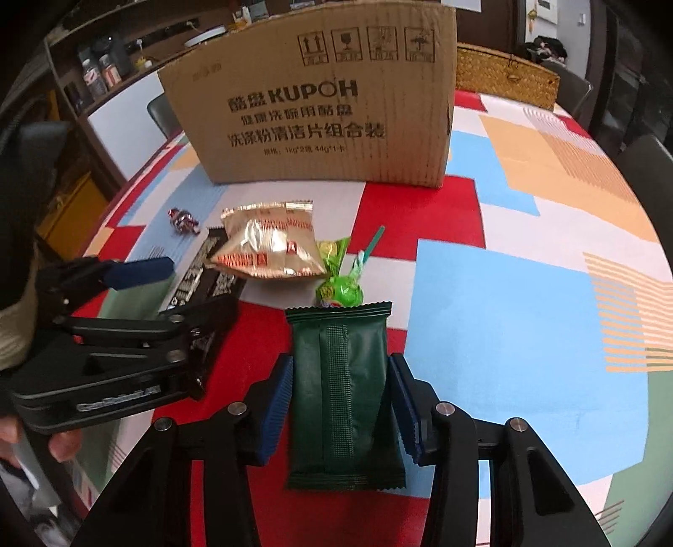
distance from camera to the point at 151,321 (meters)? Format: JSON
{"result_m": 0.094}

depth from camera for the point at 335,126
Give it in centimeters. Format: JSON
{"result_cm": 16.2}

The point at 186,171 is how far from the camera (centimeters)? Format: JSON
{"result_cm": 29.2}

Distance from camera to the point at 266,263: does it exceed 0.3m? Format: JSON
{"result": false}

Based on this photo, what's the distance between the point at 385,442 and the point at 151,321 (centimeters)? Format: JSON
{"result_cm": 11.5}

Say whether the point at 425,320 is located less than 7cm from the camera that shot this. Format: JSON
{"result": false}

